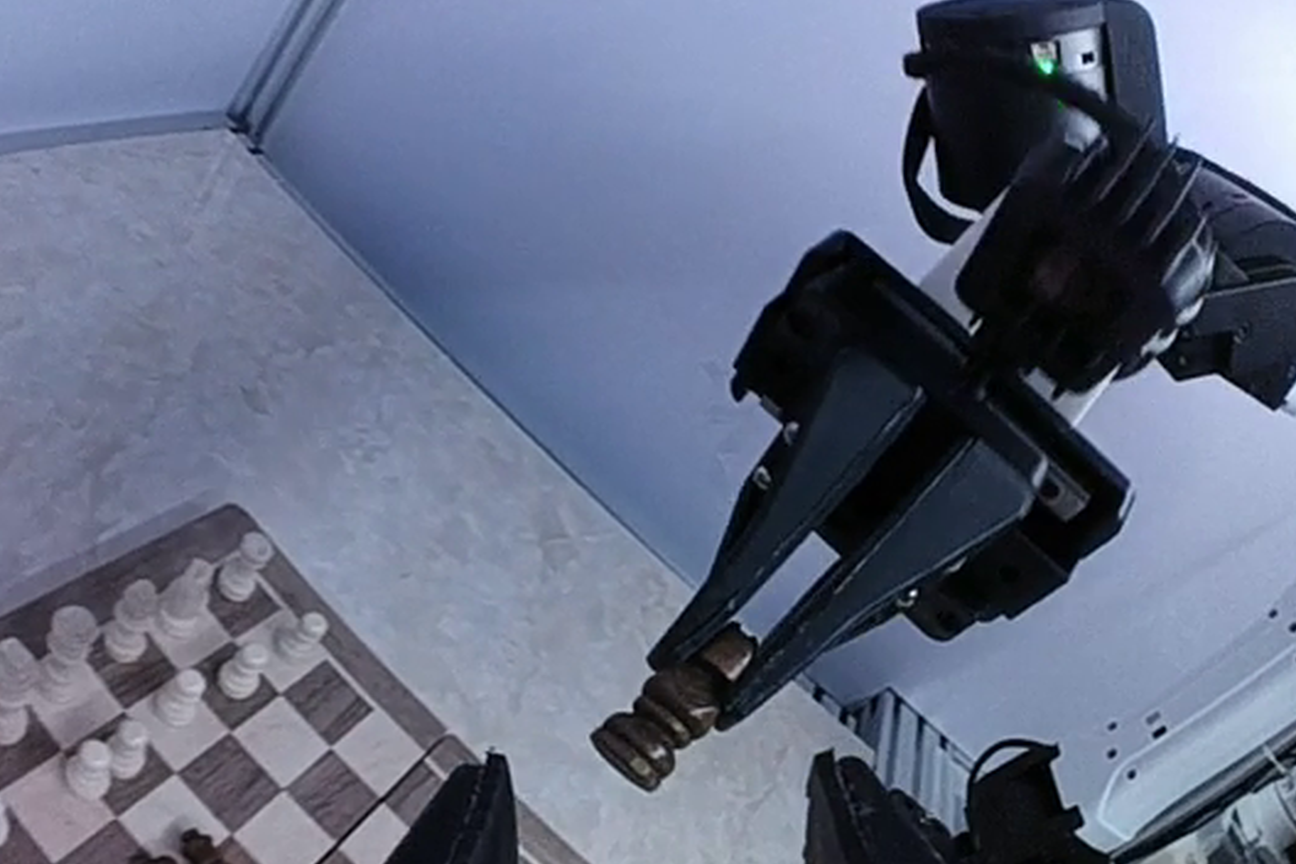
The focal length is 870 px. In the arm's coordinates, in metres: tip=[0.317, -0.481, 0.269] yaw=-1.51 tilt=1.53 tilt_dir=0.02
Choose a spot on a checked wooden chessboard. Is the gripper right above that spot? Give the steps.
Checked wooden chessboard: at (310, 774)
Spot straight below the gripper: below the picture
Error right in the picture ≈ 0.009 m
Error up in the picture ≈ 0.123 m
Picture right, in the arm's axes = (cos(yaw), sin(yaw)) = (cos(-1.51), sin(-1.51)) = (0.061, -0.998)
Picture up, in the arm's axes = (-sin(yaw), cos(yaw)) = (0.998, 0.061)
Move = error right × picture right + error up × picture up = 0.009 × (0.061, -0.998) + 0.123 × (0.998, 0.061) = (0.123, -0.001) m
Goal = tip + move = (0.317, -0.481) + (0.123, -0.001) = (0.440, -0.482) m
Length of the move = √(0.123² + (-0.001)²) = 0.123 m
Lined up (within 0.02 m)? 0.123 ≥ 0.02, so no
